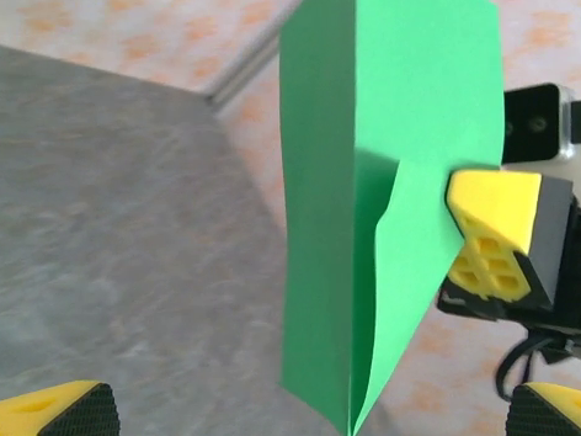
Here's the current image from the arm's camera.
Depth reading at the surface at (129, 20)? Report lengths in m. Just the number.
0.635

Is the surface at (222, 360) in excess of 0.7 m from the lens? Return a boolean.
False

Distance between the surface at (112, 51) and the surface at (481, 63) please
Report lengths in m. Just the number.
0.580

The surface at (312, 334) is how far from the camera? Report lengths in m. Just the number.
0.170

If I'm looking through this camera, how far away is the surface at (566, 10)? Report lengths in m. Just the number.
0.615

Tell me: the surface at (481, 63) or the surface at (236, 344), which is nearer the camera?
surface at (481, 63)

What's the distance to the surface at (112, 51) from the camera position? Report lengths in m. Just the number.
0.666

